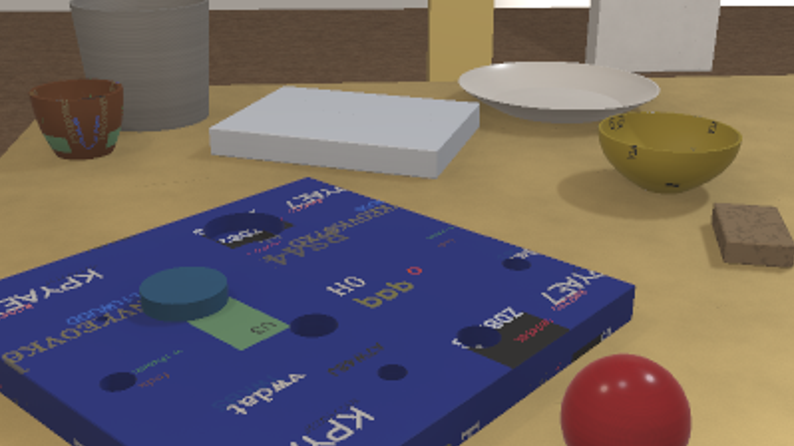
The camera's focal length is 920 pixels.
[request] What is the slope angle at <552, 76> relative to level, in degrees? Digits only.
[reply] 29
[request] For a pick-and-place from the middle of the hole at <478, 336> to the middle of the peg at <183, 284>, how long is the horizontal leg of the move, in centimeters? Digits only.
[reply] 12
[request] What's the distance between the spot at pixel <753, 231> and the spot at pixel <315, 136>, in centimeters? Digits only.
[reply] 28
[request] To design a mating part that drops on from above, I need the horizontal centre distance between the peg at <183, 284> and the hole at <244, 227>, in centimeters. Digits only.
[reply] 8
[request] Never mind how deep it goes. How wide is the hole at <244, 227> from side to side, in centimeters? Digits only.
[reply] 4
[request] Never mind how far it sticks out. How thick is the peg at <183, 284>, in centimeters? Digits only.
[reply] 4
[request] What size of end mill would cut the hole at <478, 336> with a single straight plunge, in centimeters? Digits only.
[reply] 2
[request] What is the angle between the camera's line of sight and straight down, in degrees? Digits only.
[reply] 68
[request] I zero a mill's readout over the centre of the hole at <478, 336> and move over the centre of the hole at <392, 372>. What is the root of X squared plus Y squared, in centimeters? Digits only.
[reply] 4
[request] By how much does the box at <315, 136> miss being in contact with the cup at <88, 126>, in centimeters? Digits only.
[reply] 6
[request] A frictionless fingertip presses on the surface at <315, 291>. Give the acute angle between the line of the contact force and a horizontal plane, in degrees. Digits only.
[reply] 90
